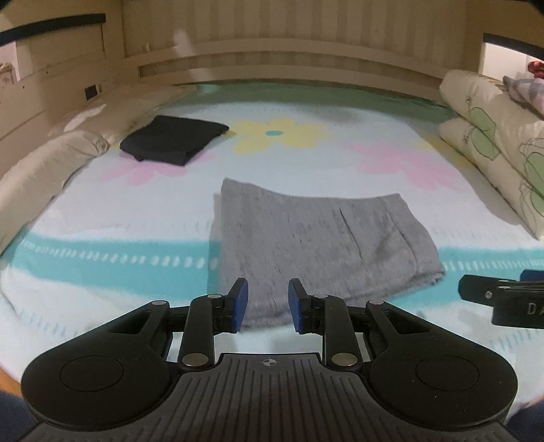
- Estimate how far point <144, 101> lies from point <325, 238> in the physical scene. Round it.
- 39 inches
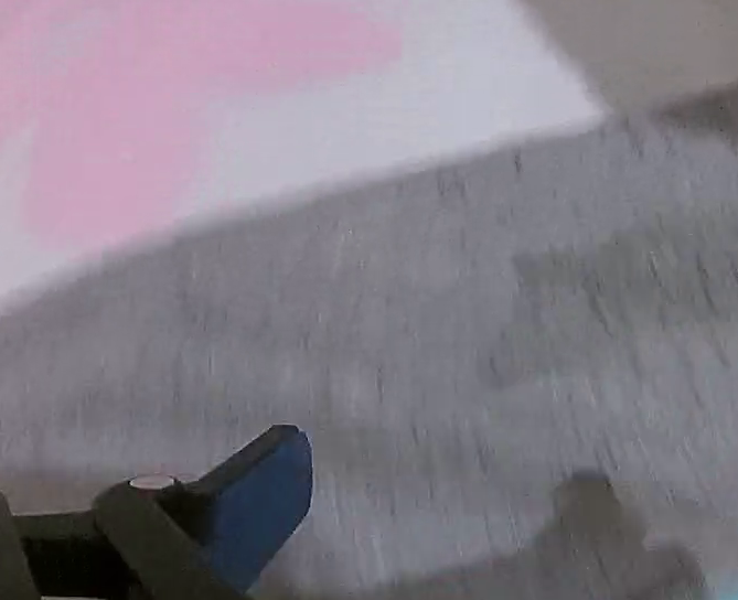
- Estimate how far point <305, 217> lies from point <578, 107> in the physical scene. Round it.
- 4 inches
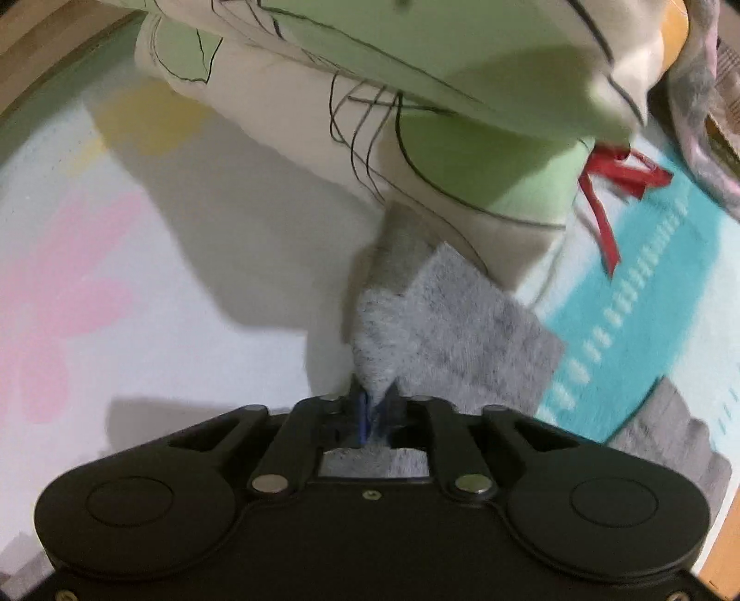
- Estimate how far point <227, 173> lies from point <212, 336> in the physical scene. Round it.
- 5 inches
